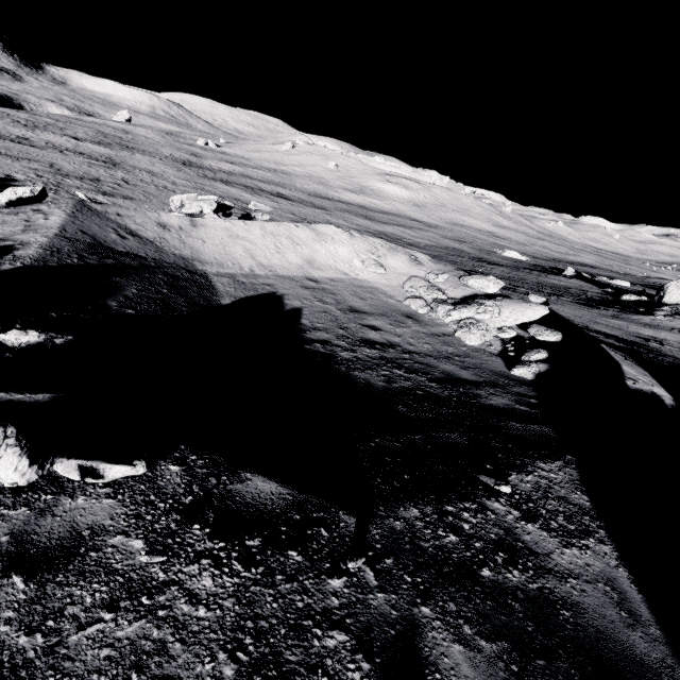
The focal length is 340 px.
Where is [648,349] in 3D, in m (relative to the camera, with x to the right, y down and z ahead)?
(16.87, 0.49, 18.58)

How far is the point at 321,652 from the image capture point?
2.13 metres

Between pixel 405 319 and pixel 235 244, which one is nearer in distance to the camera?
pixel 405 319

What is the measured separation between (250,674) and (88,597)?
116 centimetres

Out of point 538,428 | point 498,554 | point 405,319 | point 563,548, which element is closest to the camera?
point 498,554

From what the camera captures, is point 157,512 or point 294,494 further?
point 294,494

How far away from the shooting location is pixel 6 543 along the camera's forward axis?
94.6 inches

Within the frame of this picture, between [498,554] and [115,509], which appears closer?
[115,509]

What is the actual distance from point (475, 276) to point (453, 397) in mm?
8256

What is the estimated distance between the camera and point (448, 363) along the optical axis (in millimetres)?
7875

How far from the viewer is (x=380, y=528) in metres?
3.03

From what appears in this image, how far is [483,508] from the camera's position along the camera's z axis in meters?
3.52

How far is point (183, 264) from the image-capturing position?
35.5 feet

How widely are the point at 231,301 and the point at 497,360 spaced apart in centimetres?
709

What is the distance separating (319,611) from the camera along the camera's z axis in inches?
92.3

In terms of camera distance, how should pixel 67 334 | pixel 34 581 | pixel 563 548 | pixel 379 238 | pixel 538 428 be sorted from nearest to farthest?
1. pixel 34 581
2. pixel 563 548
3. pixel 67 334
4. pixel 538 428
5. pixel 379 238

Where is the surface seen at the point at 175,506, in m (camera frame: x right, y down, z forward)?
(-1.39, 1.40, 2.87)

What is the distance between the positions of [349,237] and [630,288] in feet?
171

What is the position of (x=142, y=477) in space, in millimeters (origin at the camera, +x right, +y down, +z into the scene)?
(-1772, 1237, 3057)

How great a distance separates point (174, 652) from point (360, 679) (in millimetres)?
1123

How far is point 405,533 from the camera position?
9.98 ft

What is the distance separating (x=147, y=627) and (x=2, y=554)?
46.5 inches

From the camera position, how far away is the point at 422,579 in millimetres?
2672
